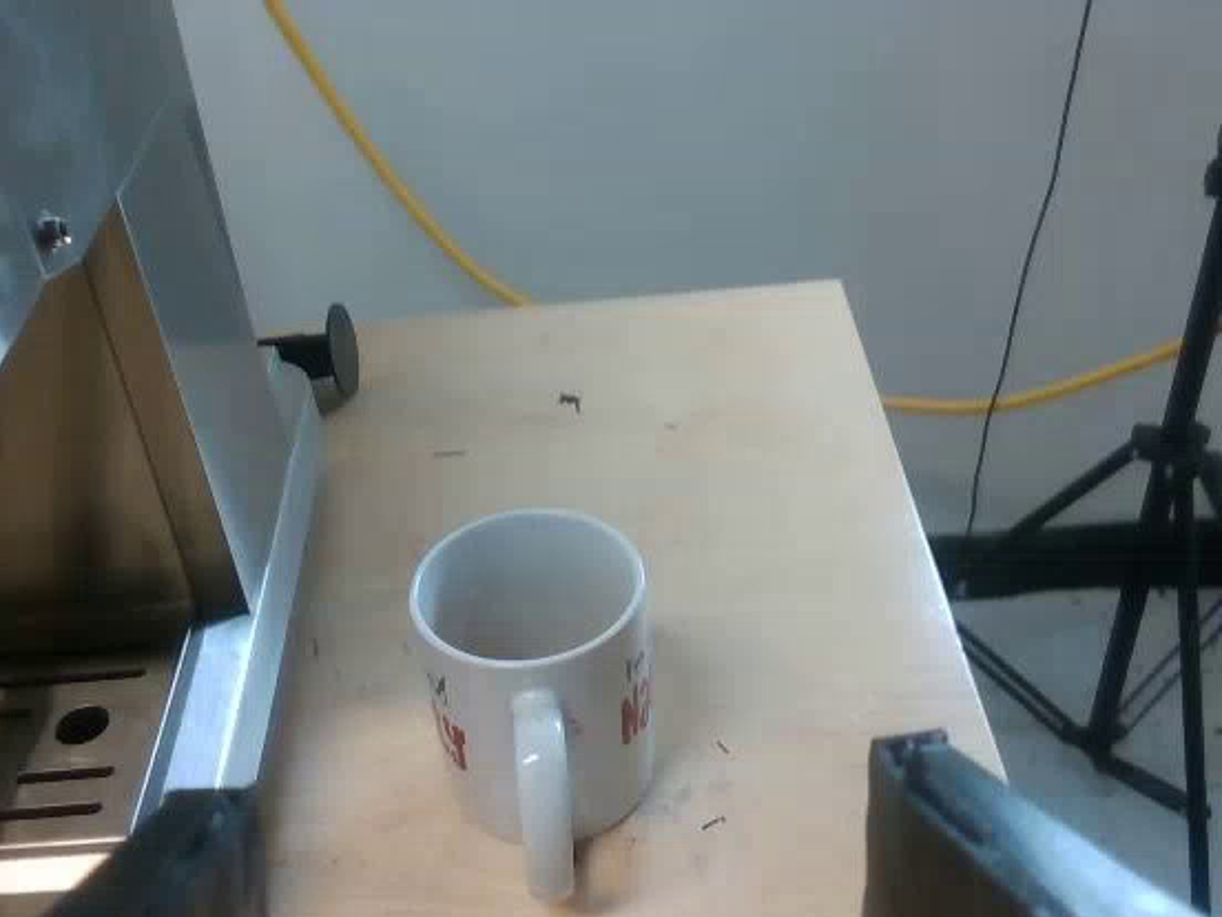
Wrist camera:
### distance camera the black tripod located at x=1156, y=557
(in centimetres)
127.3 centimetres

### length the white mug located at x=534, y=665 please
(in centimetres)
13.8 centimetres

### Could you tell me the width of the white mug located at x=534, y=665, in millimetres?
75 millimetres

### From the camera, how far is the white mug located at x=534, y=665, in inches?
16.9 inches

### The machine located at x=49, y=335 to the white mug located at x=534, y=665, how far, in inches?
7.7 inches

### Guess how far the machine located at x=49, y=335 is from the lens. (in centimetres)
45.2 centimetres

